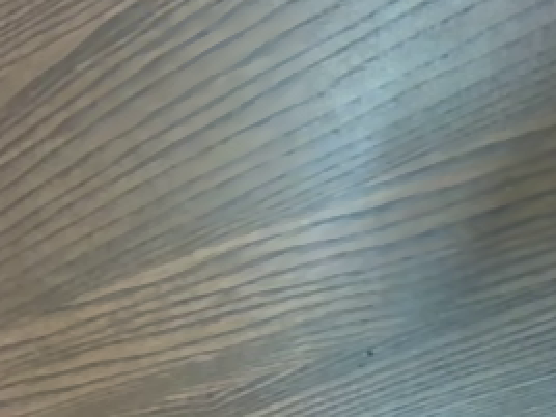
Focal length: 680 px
<question>From where this photo was taken, how far away is the surface at x=36, y=291?</question>
<answer>In this image, the depth of the surface at x=36, y=291 is roughly 37.1 cm.</answer>
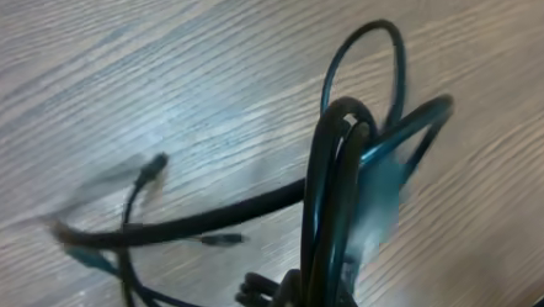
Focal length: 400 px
<question>From where this photo was taken, how far away is the surface at x=329, y=33?</question>
<answer>In this image, the depth of the surface at x=329, y=33 is roughly 44.0 cm.</answer>
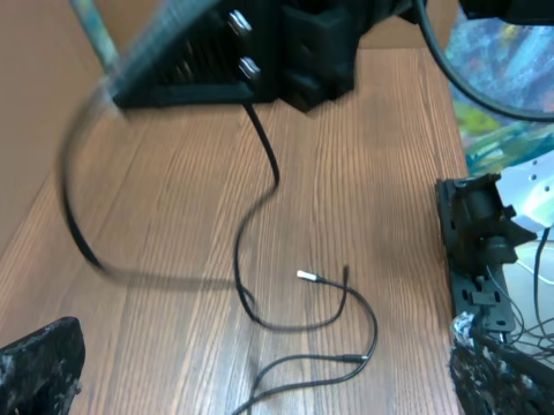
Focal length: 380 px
<question>From where this photo was taken, how far away is the silvery plug seen at x=305, y=277?</question>
<answer>In this image, the depth of the silvery plug seen at x=305, y=277 is roughly 57.0 cm.</answer>
